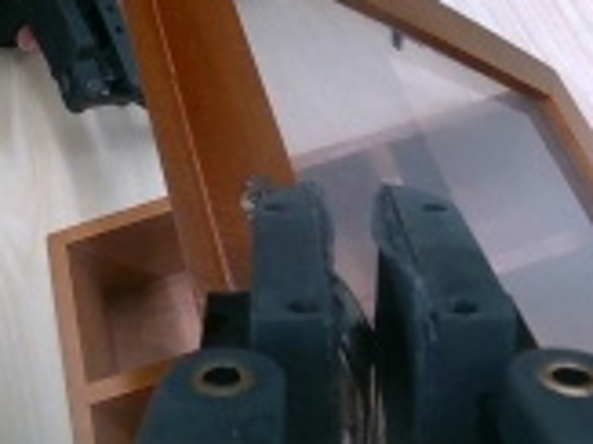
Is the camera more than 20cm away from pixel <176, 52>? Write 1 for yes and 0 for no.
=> 0
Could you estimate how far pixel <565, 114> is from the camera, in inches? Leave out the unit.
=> 12.9
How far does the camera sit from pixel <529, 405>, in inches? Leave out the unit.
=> 2.7
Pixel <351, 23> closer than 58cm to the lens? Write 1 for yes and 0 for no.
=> 1
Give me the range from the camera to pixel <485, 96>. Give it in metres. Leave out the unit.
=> 0.303
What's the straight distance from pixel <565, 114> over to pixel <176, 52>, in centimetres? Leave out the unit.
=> 21.3
